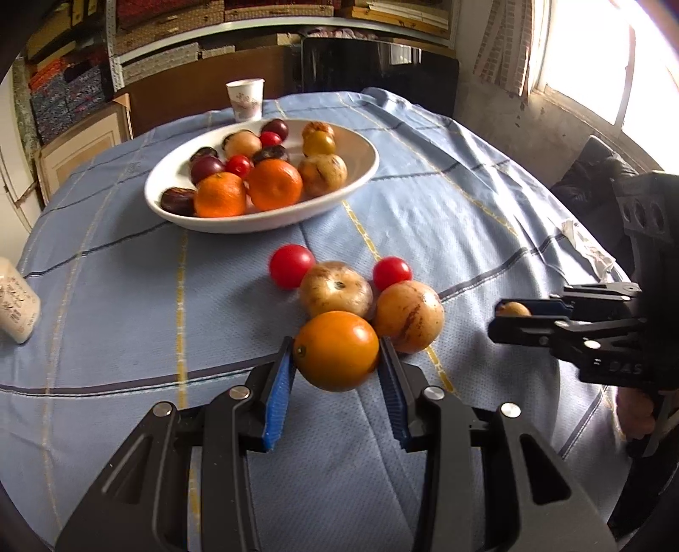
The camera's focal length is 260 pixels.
[request] What's the range from the camera to the small brown-yellow fruit @ (514, 309)? In inches, please.
[reply] 5.5
[request] is there a smooth orange fruit here
(Y/N)
[reply] Y.
[request] At which pixel can you see the paper cup, and how far away, in inches?
[reply] (245, 100), 15.2 inches
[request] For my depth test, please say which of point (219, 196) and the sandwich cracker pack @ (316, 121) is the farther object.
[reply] Not in view.
